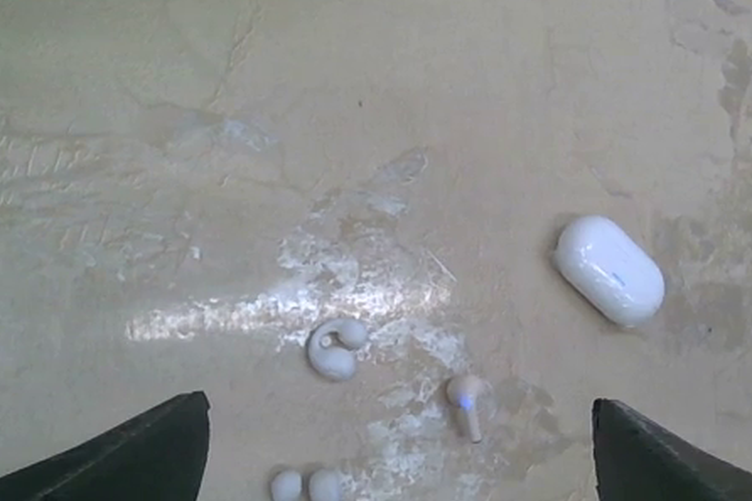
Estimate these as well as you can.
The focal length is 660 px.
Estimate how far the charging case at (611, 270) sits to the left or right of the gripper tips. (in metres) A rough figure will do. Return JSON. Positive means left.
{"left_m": -0.10}
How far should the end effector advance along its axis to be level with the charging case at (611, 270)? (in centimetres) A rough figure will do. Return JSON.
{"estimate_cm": 15}
